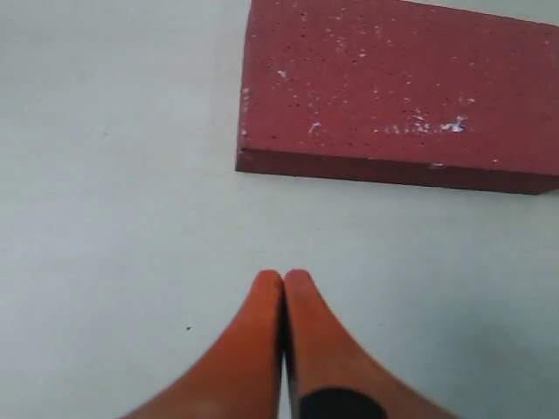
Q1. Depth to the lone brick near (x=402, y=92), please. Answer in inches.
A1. 11.2in.

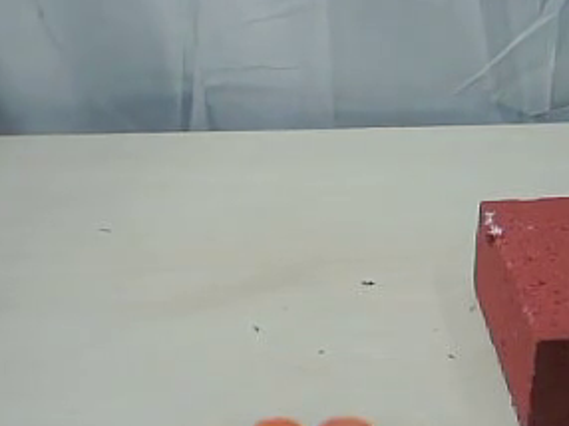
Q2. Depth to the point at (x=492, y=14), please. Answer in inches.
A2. 27.7in.

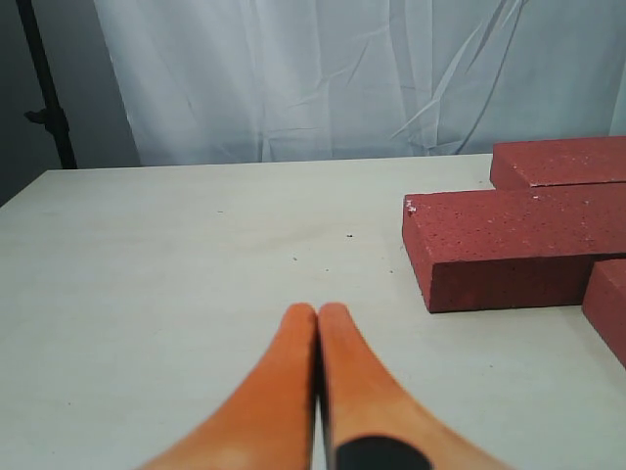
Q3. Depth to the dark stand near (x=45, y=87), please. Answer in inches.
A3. 26.3in.

